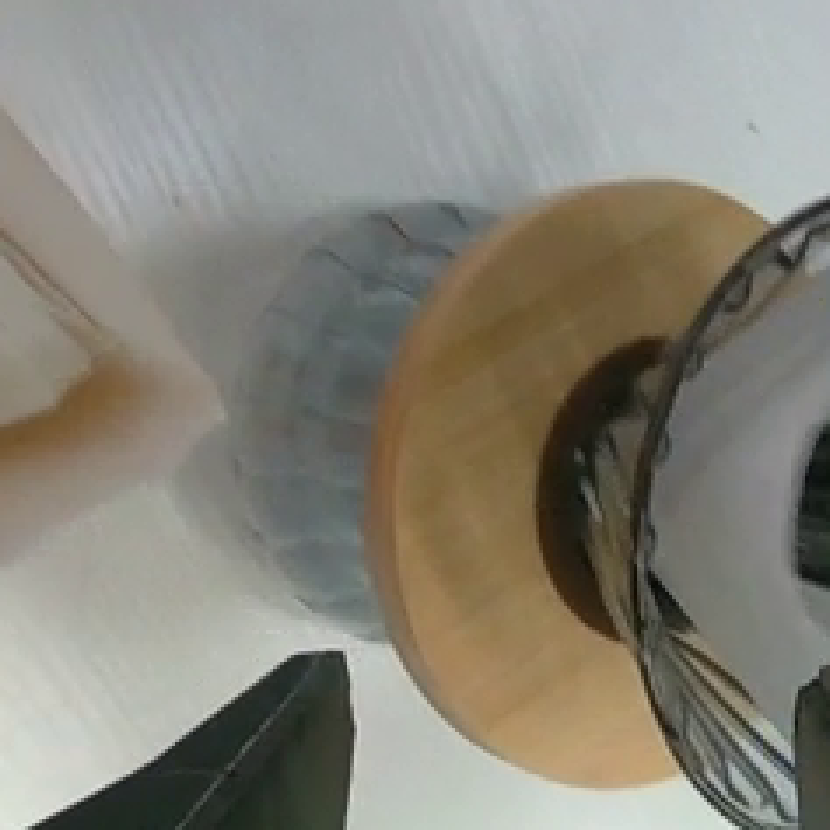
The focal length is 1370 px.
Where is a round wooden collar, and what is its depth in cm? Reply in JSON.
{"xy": [597, 274], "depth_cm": 25.0}
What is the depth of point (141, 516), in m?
0.313
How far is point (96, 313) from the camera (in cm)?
18.7
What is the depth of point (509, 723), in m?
0.249
